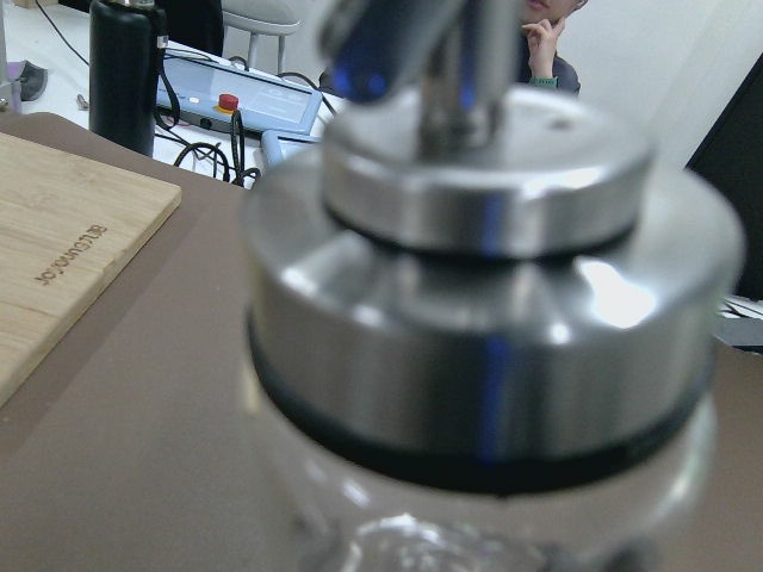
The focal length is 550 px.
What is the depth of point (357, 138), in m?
0.352
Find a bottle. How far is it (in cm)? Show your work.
Pixel: (128, 29)
Endpoints: (89, 76), (157, 78)
Apparent size = √((157 - 89)² + (78 - 76)²) = 68 px
Physical size ≈ 7.0 cm
Distance = focal length × physical size / apparent size = 550 × 7.0 / 68 = 56.6 cm
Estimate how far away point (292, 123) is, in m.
0.863
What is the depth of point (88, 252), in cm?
34.7
